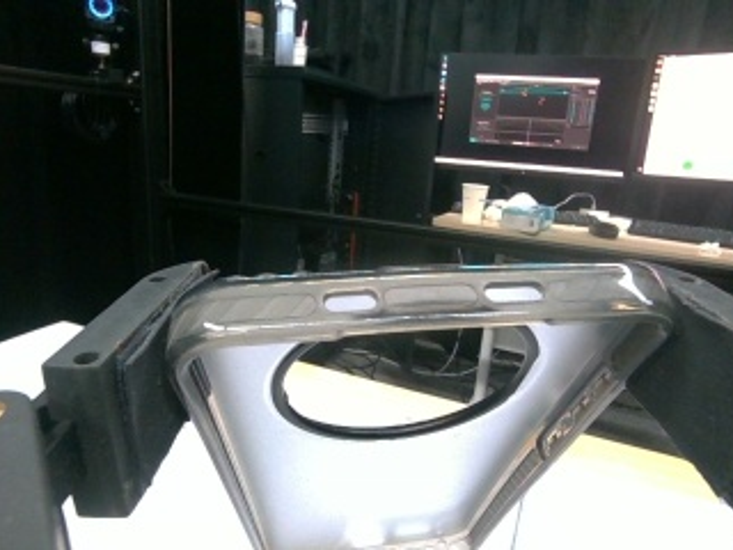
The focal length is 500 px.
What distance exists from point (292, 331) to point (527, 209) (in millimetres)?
1292

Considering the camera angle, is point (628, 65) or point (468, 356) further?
point (468, 356)

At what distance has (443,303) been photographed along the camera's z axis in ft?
0.238

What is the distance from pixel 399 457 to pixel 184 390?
5.7 centimetres

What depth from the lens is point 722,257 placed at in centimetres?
112.6

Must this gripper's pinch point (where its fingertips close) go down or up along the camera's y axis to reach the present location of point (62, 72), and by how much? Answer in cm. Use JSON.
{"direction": "up", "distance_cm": 55.4}

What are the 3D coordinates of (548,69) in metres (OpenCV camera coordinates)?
(0.568, -0.639, 1.537)

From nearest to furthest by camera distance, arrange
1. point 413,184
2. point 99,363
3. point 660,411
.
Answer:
point 99,363
point 660,411
point 413,184

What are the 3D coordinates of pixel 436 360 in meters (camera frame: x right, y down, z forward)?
(0.316, 0.387, 2.245)

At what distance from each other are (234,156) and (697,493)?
4.832 feet

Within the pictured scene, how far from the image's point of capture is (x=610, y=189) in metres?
1.684

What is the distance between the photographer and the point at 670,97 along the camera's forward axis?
4.591ft

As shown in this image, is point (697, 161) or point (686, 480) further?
point (697, 161)

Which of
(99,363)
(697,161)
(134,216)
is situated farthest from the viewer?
(134,216)

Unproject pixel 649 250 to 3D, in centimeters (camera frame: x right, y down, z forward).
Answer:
(66.7, -5.7, 116.0)

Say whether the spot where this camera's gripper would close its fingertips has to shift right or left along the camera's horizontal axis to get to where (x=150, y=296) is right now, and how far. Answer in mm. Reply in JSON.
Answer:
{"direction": "left", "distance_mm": 46}

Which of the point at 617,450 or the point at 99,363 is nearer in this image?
the point at 99,363

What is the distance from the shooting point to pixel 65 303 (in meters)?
1.386

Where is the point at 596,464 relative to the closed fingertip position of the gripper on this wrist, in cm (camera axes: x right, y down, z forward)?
(20.5, 17.0, 34.9)

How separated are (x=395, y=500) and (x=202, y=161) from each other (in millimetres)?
1629

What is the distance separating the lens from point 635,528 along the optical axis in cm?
38.1

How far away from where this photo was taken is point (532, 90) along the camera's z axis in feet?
5.148

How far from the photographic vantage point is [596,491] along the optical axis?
41.8 cm

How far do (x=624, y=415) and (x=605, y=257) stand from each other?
1.072 meters

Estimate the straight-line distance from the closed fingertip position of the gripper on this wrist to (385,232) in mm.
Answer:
1158

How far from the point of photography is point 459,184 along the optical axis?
1738 mm

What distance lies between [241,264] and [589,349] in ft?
5.345
